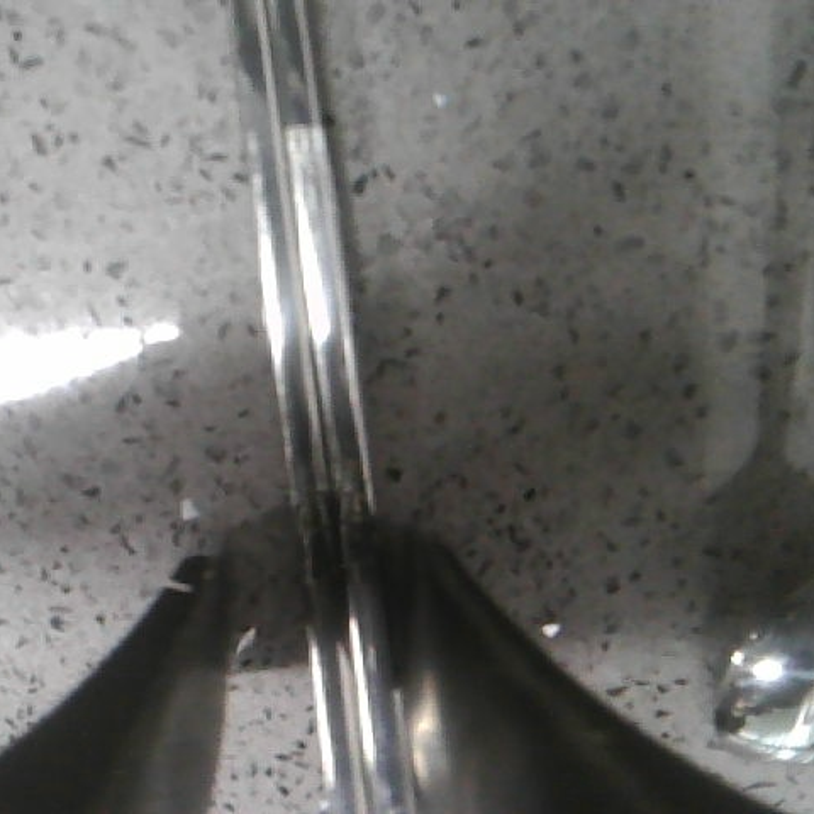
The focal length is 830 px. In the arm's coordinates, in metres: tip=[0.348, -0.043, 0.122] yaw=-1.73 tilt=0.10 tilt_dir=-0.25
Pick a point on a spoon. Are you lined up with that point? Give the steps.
Spoon: at (784, 680)
Spot straight below the gripper: (323, 580)
Error right in the image ≈ 0.073 m
Error up in the image ≈ -0.021 m
Image right, in the arm's axes = (cos(yaw), sin(yaw)) = (cos(-1.73), sin(-1.73)) = (-0.159, -0.987)
Image up, in the arm's axes = (-sin(yaw), cos(yaw)) = (0.987, -0.159)
Move = error right · image right + error up · image up = 0.073 · (-0.159, -0.987) + (-0.021) · (0.987, -0.159) = (-0.032, -0.069) m
Goal = tip + move = (0.348, -0.043) + (-0.032, -0.069) = (0.316, -0.112) m
Length of the move = √((-0.032)² + (-0.069)²) = 0.076 m
Lined up (within 0.02 m)? 0.076 ≥ 0.02, so no
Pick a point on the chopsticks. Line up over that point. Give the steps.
Chopsticks: at (309, 306)
Spot straight below the gripper: (323, 580)
Error right in the image ≈ -0.001 m
Error up in the image ≈ 0.042 m
Image right, in the arm's axes = (cos(yaw), sin(yaw)) = (cos(-1.73), sin(-1.73)) = (-0.159, -0.987)
Image up, in the arm's axes = (-sin(yaw), cos(yaw)) = (0.987, -0.159)
Move = error right · image right + error up · image up = -0.001 · (-0.159, -0.987) + 0.042 · (0.987, -0.159) = (0.042, -0.006) m
Goal = tip + move = (0.348, -0.043) + (0.042, -0.006) = (0.390, -0.049) m
Length of the move = √(0.042² + (-0.006)²) = 0.042 m
Already lined up (within 0.02 m)? 0.042 ≥ 0.02, so no
